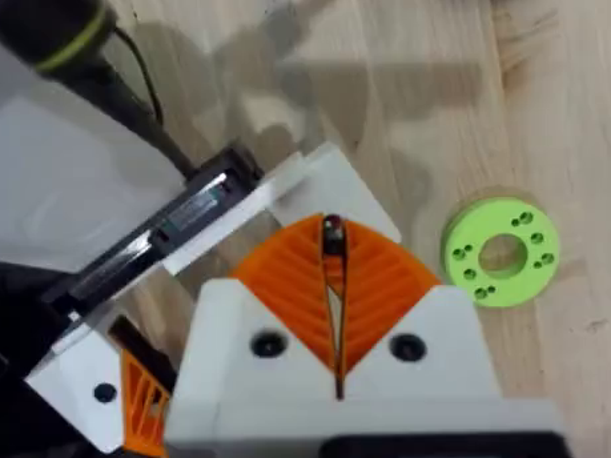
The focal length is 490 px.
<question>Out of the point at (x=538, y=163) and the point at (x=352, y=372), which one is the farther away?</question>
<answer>The point at (x=538, y=163) is more distant.</answer>
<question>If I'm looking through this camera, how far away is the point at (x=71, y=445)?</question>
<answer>Its depth is about 134.9 cm.</answer>
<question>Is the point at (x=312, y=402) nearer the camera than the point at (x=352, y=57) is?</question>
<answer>Yes.</answer>
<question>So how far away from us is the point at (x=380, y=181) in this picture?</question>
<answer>I'd estimate 39.9 cm.</answer>
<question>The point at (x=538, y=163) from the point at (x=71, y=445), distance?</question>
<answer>I'd say 141.5 cm.</answer>
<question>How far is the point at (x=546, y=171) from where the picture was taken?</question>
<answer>About 39.1 cm from the camera.</answer>
